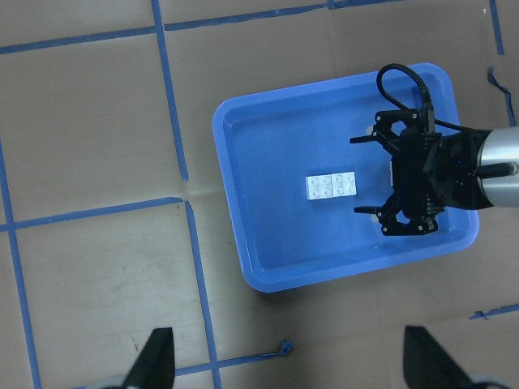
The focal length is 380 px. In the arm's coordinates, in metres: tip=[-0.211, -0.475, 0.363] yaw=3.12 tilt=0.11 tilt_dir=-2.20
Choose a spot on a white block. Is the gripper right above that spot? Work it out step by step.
White block: pixel (318, 184)
Spot straight below the gripper: (254, 232)
Offset right in the picture ≈ 0.087 m
Offset up in the picture ≈ 0.067 m
Picture right, in the arm's axes = (cos(yaw), sin(yaw)) = (cos(3.12), sin(3.12)) = (-1.000, 0.022)
Picture up, in the arm's axes = (-sin(yaw), cos(yaw)) = (-0.022, -1.000)
Move = offset right × picture right + offset up × picture up = 0.087 × (-1.000, 0.022) + 0.067 × (-0.022, -1.000) = (-0.088, -0.065) m
New position = tip + move = (-0.211, -0.475) + (-0.088, -0.065) = (-0.299, -0.540) m
Length of the move = √((-0.088)² + (-0.065)²) = 0.109 m
Lined up (within 0.02 m)? 0.109 ≥ 0.02, so no
